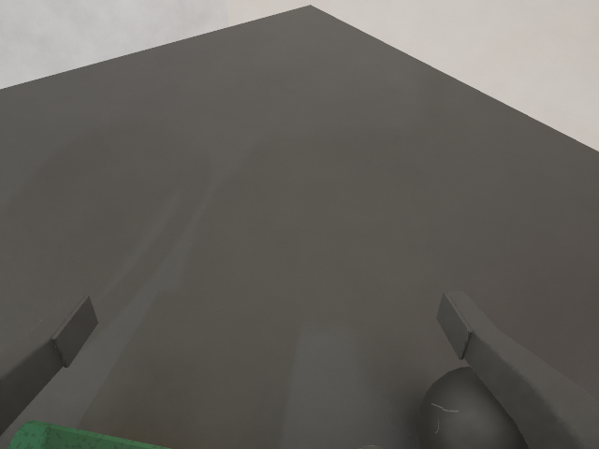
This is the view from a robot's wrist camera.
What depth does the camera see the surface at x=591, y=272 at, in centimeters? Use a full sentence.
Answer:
The scene depth at the surface at x=591, y=272 is 15.8 cm.
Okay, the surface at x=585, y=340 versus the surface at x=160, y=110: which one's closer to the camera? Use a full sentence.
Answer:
In this photo, of the surface at x=585, y=340 and the surface at x=160, y=110, the one closer to the camera is the surface at x=585, y=340.
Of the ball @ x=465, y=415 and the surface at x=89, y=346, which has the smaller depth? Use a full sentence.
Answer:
The ball @ x=465, y=415 and the surface at x=89, y=346 differ in depth, and the closer of them is the ball @ x=465, y=415.
